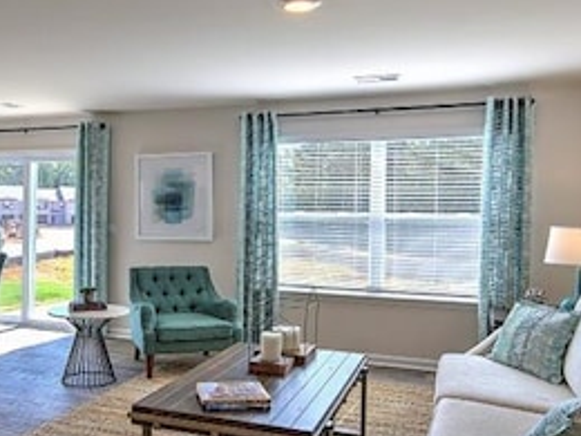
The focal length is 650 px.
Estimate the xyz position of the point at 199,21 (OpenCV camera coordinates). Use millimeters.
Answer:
(-459, -976, 3184)

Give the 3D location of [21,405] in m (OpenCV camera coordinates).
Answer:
(-1.77, 1.24, 4.06)

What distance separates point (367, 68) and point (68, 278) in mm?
3931

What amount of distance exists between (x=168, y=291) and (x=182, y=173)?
3.92 feet

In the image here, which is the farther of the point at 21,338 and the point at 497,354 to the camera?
the point at 21,338

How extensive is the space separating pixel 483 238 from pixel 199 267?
7.49 feet

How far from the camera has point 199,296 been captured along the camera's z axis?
5.46m

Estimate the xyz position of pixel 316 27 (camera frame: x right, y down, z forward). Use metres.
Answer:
(0.11, -0.97, 3.38)

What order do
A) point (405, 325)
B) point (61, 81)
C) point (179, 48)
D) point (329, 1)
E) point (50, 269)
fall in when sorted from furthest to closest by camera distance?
point (50, 269), point (405, 325), point (61, 81), point (179, 48), point (329, 1)

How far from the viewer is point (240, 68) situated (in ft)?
14.1

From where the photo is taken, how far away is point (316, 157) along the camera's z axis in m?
5.72

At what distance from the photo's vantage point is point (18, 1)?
109 inches

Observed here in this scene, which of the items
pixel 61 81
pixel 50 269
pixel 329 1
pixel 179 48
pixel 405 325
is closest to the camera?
pixel 329 1

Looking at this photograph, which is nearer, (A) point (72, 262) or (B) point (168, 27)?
(B) point (168, 27)

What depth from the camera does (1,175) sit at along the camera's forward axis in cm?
673

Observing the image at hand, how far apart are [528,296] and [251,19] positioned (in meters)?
2.74

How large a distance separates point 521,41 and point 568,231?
1.23m

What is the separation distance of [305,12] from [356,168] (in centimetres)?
263

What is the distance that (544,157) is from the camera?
204 inches

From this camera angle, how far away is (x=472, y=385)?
3.31 meters

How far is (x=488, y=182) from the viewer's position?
5170mm

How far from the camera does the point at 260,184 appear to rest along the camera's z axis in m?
5.62
